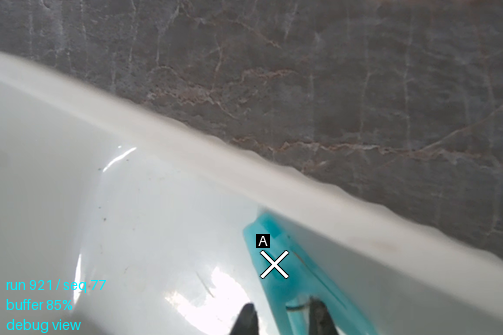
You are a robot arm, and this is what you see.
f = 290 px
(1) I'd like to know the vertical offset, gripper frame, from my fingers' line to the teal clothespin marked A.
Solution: 1.1 centimetres up
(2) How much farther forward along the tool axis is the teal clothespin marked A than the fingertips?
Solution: about 1.3 centimetres
